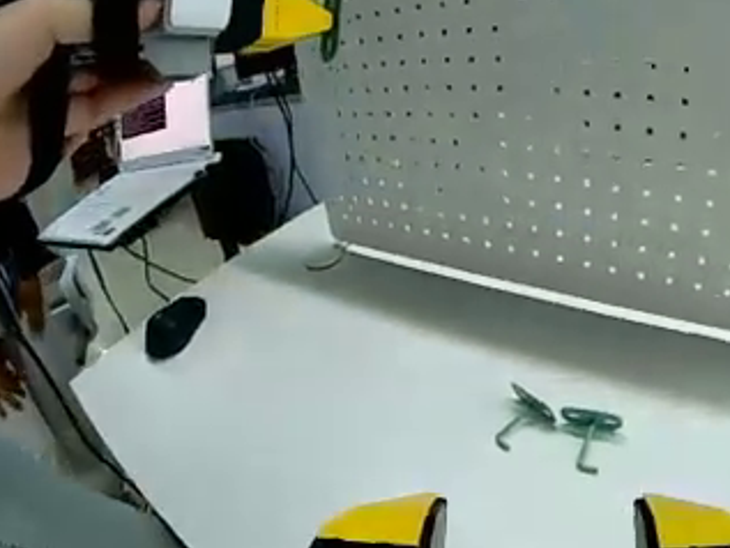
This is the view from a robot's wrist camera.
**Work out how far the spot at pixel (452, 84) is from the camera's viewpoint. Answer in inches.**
15.9 in.

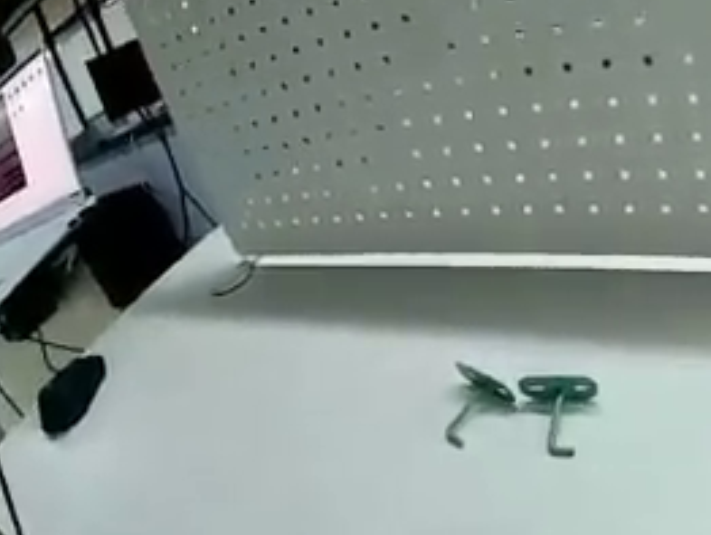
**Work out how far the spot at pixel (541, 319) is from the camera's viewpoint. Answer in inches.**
14.7 in.

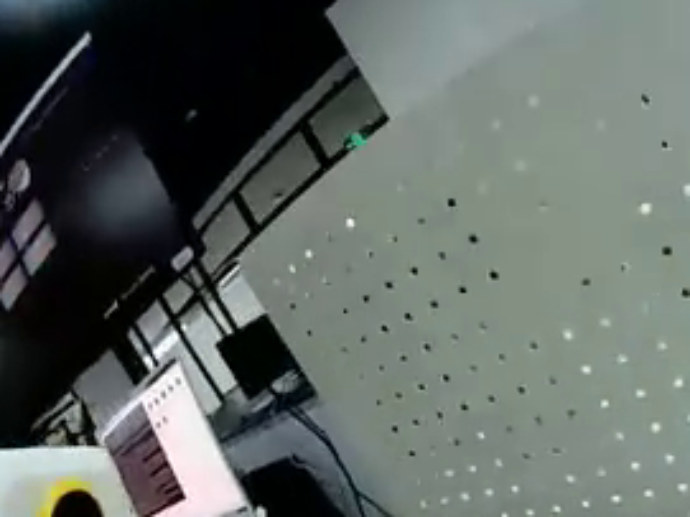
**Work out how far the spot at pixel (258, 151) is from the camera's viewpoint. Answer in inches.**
182.3 in.

